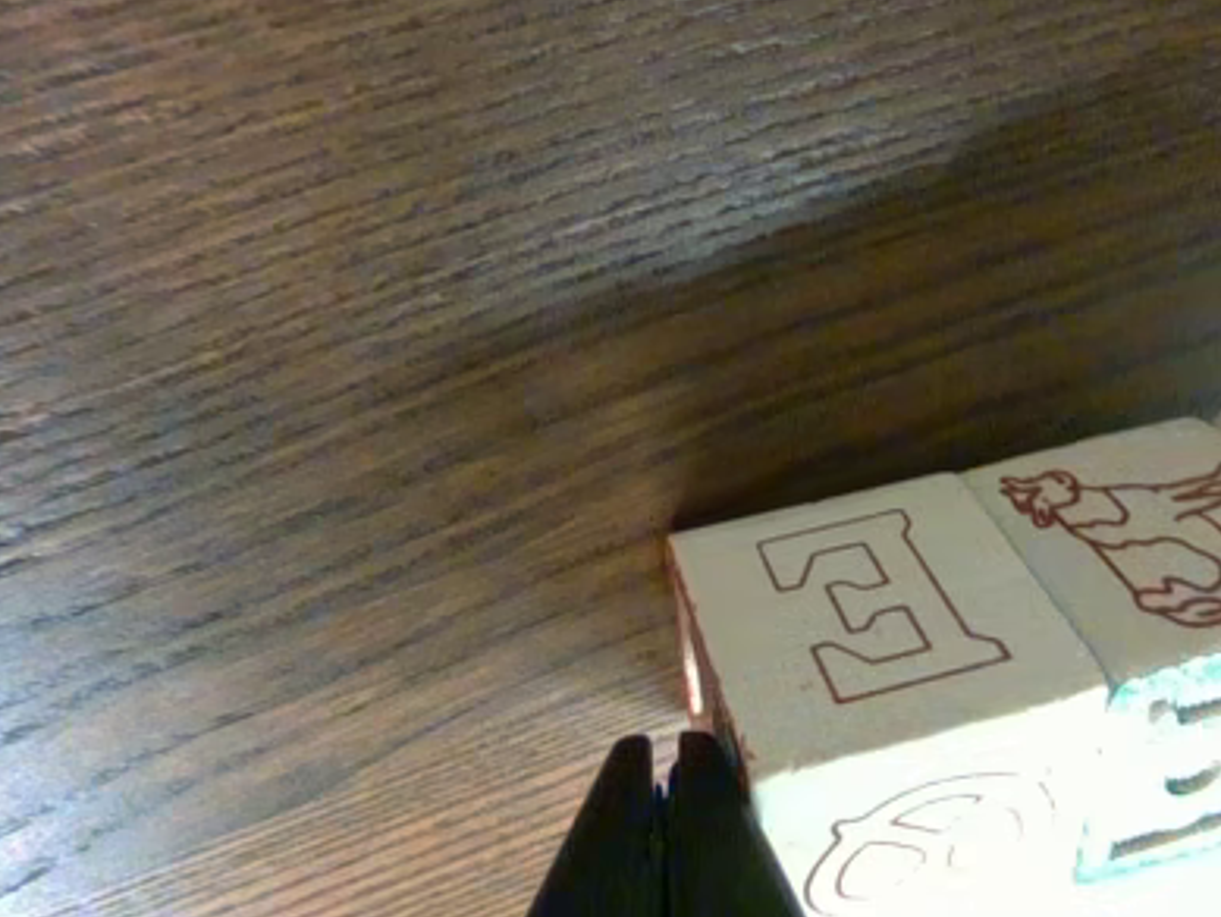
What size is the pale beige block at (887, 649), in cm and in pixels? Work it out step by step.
True size ≈ 3.8 cm
Edge pixels: (853, 497), (947, 908)
Size in pixels = √((947 − 853)² + (908 − 497)²) = 422 px
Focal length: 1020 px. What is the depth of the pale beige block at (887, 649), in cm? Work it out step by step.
Depth = focal length × true size ÷ size in pixels = 1020 × 3.8 ÷ 422 = 9.2 cm
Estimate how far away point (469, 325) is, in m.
0.086
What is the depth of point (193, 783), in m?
0.097
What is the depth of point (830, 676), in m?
0.086
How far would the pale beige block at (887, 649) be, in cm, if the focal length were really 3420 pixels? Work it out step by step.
Depth = focal length × true size ÷ size in pixels = 3420 × 3.8 ÷ 422 = 30.8 cm
